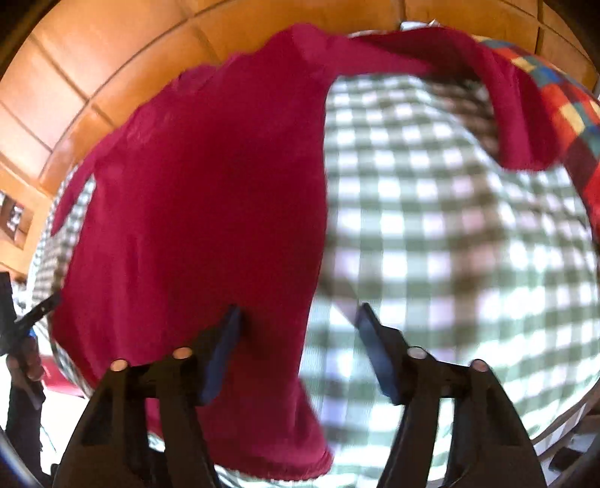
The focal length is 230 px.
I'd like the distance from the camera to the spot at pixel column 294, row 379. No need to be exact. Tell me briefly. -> The spot at pixel column 294, row 379 sits 0.12 m from the camera.
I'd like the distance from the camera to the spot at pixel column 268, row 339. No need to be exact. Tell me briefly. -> The spot at pixel column 268, row 339 sits 0.13 m from the camera.
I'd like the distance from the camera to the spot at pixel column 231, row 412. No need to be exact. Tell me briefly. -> The spot at pixel column 231, row 412 sits 0.12 m from the camera.
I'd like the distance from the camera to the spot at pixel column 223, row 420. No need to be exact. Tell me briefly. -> The spot at pixel column 223, row 420 sits 0.12 m from the camera.
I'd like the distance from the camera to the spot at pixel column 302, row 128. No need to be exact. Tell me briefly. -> The spot at pixel column 302, row 128 sits 0.19 m from the camera.
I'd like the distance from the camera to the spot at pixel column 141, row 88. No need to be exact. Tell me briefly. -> The spot at pixel column 141, row 88 sits 0.36 m from the camera.
